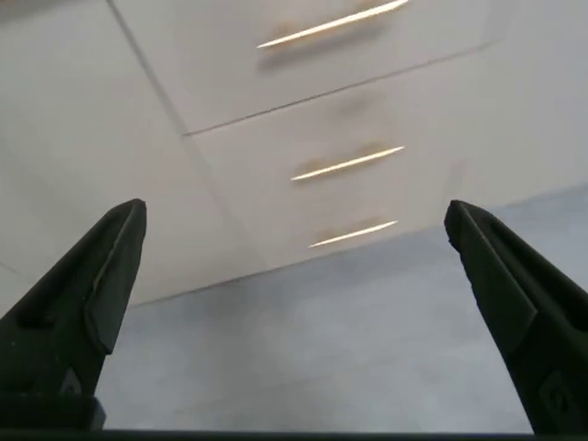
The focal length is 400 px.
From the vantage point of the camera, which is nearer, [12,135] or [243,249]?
[12,135]

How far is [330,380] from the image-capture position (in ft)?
2.797

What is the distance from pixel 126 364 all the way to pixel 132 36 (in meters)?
0.819

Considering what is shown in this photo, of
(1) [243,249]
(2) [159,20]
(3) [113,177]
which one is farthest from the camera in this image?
(1) [243,249]

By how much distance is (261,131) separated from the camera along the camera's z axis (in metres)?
0.505

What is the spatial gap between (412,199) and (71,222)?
0.562 meters

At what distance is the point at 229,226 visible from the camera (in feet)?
2.156

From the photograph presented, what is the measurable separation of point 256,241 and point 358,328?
1.093ft

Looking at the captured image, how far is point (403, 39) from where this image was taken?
447 mm

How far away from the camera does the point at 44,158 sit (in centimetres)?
45.4

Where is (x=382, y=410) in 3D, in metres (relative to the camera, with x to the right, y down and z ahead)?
(0.178, 0.385, 0.816)

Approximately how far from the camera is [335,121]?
1.719 ft

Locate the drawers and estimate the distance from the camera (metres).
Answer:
(344, 159), 0.593 metres

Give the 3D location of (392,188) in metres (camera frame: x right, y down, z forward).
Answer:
(0.164, -0.055, 0.682)

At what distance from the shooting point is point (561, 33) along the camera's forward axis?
49.8 centimetres

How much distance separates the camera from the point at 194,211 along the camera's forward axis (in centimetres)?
60.3

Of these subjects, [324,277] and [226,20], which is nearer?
[226,20]

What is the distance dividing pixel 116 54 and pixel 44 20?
64 mm
